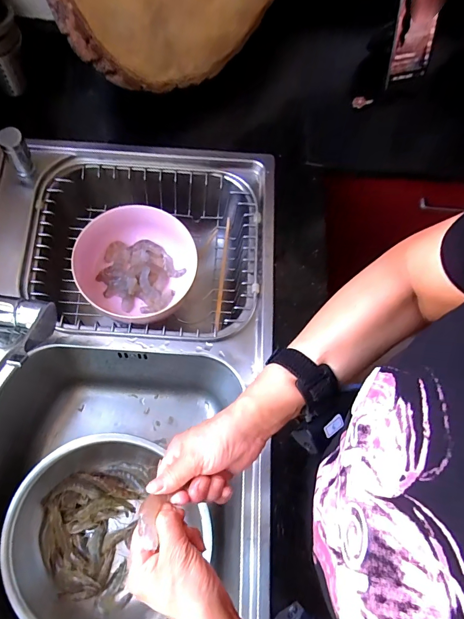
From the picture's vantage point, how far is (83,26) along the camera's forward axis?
1.705ft

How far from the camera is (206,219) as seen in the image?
70.3 centimetres

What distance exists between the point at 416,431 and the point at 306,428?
0.164 m

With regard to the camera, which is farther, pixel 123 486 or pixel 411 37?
pixel 411 37

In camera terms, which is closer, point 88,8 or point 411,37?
point 88,8

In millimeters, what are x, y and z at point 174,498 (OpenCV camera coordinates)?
(-55, 181, 313)

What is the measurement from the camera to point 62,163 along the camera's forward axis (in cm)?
61.5

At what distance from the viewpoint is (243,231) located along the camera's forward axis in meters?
0.623

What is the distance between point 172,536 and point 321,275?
17.06 inches

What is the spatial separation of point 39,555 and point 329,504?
532 millimetres

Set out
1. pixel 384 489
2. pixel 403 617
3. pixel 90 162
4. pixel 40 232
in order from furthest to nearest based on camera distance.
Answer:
pixel 90 162, pixel 40 232, pixel 384 489, pixel 403 617

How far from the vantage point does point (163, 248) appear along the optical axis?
634 millimetres

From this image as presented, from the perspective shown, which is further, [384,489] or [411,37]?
[411,37]

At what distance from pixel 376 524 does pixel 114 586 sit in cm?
52.6

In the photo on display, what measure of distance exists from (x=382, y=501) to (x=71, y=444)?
47.9 cm

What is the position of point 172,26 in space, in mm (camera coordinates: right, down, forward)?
(-92, -382, 594)

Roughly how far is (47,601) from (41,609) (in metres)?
0.013

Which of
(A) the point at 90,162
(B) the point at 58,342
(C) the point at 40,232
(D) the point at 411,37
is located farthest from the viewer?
(D) the point at 411,37

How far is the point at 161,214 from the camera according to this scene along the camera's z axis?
59.3cm

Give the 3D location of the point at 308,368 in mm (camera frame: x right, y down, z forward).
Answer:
(68, 57, 338)

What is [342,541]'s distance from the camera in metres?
0.229

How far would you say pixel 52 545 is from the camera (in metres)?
0.516

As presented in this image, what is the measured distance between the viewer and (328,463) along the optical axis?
0.976 feet
